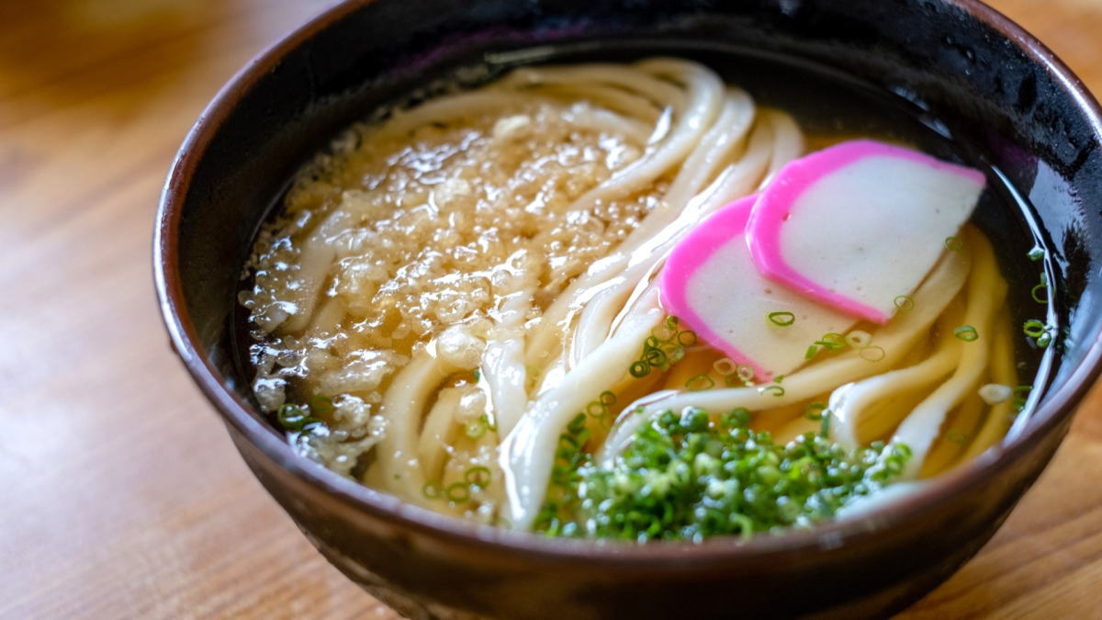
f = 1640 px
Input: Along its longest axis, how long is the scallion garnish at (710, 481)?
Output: Roughly 60 millimetres
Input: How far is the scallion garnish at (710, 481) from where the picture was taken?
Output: Roughly 265 millimetres
